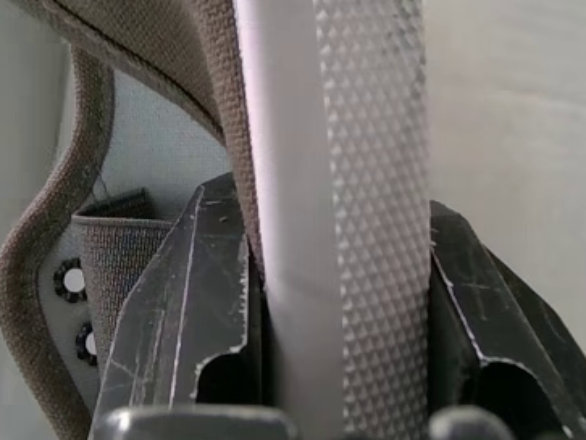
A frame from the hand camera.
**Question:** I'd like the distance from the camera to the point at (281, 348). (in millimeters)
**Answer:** 66 millimetres

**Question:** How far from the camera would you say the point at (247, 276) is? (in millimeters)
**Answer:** 68 millimetres

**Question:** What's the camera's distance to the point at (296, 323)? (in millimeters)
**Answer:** 65 millimetres

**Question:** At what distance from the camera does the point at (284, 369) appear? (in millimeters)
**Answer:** 66 millimetres

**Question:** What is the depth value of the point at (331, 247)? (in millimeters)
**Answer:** 63 millimetres

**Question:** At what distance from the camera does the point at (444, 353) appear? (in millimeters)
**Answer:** 65 millimetres

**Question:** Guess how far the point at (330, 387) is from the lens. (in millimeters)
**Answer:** 65 millimetres

